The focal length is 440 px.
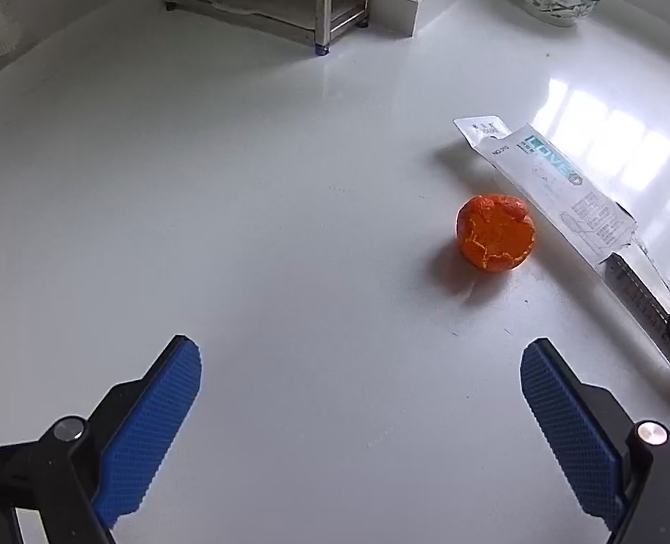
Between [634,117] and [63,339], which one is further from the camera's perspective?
[634,117]

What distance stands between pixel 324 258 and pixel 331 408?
0.081 meters

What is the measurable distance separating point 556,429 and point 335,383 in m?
0.122

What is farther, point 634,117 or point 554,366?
point 634,117

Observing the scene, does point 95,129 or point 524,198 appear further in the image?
point 95,129

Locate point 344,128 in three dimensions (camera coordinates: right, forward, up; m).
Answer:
(0.006, 0.291, 0.100)

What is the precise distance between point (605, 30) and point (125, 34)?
601 mm

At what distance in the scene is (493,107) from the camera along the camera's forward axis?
1.030 ft

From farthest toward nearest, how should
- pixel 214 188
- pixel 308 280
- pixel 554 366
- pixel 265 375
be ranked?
pixel 214 188
pixel 308 280
pixel 265 375
pixel 554 366

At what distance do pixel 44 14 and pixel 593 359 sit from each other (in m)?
0.506

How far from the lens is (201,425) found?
0.184 m

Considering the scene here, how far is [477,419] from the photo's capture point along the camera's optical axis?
7.45 inches

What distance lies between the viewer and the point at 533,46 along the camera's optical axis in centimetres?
38.1

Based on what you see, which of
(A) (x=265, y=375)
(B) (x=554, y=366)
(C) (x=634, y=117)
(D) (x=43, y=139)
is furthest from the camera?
(C) (x=634, y=117)

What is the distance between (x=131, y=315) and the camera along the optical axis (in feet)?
0.690

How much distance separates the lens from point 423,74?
33.2 centimetres

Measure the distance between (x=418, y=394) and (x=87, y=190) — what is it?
0.239 meters

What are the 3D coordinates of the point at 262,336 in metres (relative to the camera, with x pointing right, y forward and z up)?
(-0.035, 0.209, -0.032)

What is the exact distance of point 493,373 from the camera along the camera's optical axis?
201 millimetres

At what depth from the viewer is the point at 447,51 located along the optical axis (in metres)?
0.356

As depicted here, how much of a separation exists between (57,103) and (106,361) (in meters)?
0.253

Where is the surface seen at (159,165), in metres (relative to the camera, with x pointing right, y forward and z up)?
(-0.118, 0.267, 0.068)

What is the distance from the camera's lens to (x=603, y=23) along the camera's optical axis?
44.7cm
